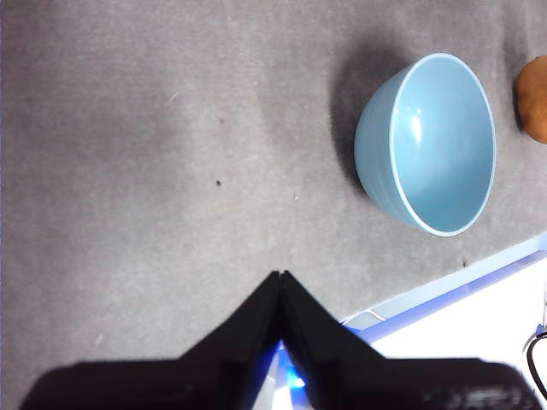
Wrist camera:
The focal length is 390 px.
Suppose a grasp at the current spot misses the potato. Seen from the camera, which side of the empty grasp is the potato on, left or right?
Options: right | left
right
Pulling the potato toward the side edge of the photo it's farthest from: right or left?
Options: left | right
left
